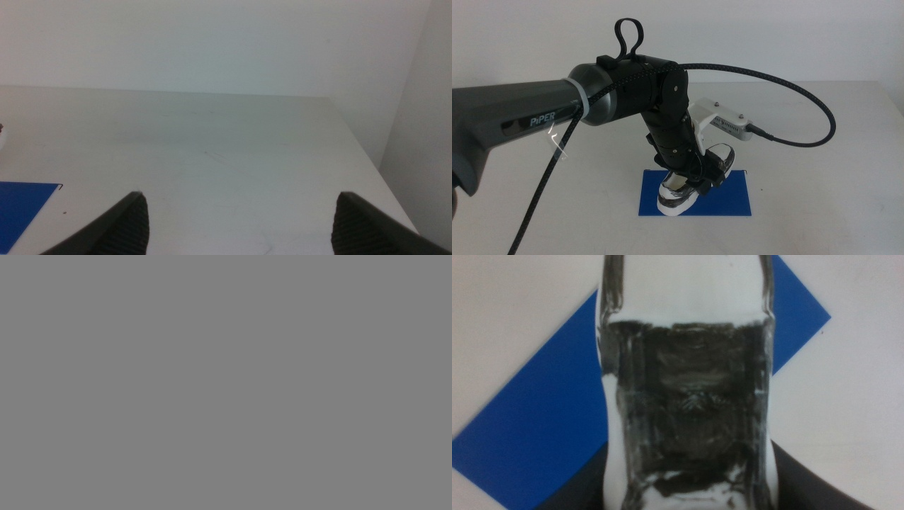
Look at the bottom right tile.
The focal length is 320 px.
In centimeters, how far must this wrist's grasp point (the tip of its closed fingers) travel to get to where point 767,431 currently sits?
8.2

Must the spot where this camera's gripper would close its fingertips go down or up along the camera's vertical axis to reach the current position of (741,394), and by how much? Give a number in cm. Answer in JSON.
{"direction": "up", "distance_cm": 2.6}

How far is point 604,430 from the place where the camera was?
178 millimetres

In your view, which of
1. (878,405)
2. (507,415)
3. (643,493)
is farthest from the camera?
(878,405)

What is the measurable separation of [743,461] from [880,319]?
159 millimetres

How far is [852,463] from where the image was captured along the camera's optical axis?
194mm

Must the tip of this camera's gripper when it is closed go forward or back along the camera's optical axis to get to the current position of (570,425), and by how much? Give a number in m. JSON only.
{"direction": "forward", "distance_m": 0.057}

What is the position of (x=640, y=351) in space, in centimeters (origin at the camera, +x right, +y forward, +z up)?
(-0.9, 7.3, 0.7)

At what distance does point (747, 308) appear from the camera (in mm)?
79

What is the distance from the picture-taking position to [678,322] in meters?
0.07

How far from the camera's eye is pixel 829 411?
18.8 centimetres

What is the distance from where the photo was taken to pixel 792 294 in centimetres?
17.6

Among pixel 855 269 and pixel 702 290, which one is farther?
pixel 855 269

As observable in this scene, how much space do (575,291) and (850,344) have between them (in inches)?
6.09

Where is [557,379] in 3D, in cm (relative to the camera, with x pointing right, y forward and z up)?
(-6.6, 17.2, 0.3)

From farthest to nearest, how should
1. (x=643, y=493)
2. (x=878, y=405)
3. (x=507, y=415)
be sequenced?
1. (x=878, y=405)
2. (x=507, y=415)
3. (x=643, y=493)

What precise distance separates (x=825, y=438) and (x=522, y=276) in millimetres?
189

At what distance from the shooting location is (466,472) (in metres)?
0.17

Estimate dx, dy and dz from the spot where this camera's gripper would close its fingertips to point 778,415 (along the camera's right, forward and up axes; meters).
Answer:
(0.052, 0.067, 0.010)

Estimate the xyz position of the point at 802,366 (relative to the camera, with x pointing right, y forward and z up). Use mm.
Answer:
(69, 183, 10)

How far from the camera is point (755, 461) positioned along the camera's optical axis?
4.36 inches

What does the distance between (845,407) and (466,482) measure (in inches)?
8.55

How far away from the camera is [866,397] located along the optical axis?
19.0cm

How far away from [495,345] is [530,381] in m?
0.02

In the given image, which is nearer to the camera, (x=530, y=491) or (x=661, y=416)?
(x=661, y=416)

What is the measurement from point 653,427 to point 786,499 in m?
0.04

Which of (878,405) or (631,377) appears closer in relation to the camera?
(631,377)
